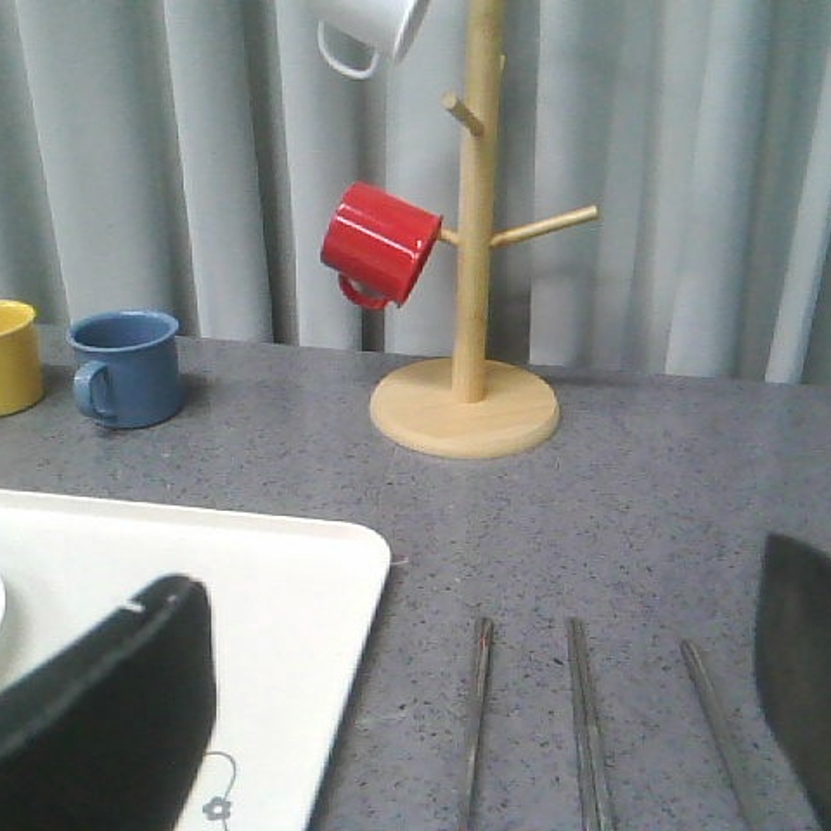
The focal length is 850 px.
**Question:** What's the distance from my viewpoint to the tray at (298, 573)?
1) 28 centimetres
2) 49 centimetres
**Answer:** 2

**Question:** State the lateral offset of the tray at (298, 573) with respect to the gripper tips.
1) 11 centimetres left
2) 11 centimetres right
**Answer:** 1

